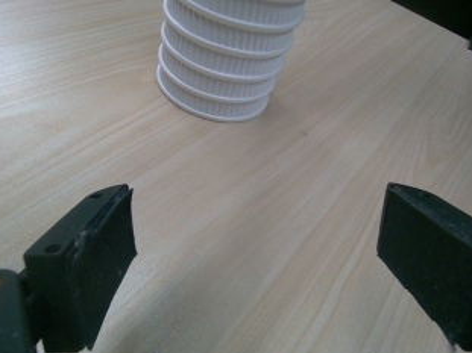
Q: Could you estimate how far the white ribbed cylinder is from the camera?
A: 17.5 cm
